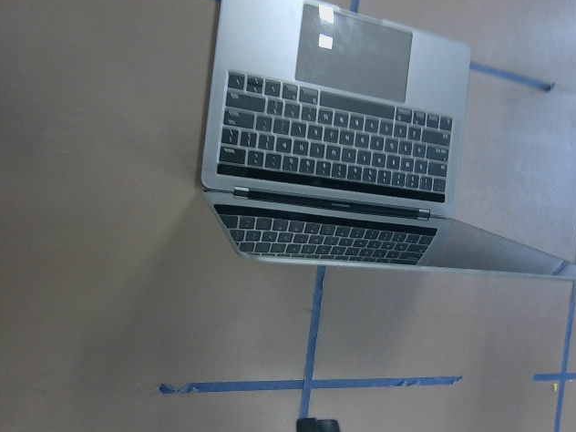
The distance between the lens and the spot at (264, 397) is 17.9 in.
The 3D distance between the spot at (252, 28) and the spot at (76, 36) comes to 6.5 in.
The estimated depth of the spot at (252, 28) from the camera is 16.8 in.
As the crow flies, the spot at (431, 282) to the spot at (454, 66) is 10.4 in.
